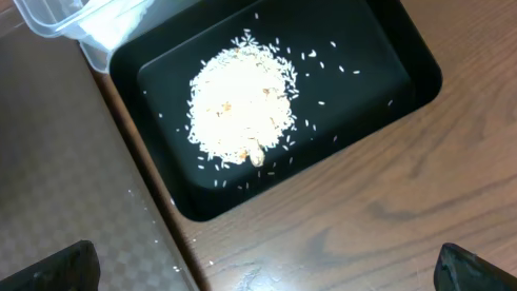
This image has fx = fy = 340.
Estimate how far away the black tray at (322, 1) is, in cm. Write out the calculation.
Physical size ≈ 27.8 cm
Edges: (145, 142), (400, 5)
Size in pixels = √((400 - 145)² + (142 - 5)²) = 289 px
Distance from the camera = focal length · physical size / size in pixels = 340 · 27.8 / 289 = 32.7 cm
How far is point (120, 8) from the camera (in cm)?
31.4
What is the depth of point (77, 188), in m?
0.362
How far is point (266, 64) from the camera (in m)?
0.351
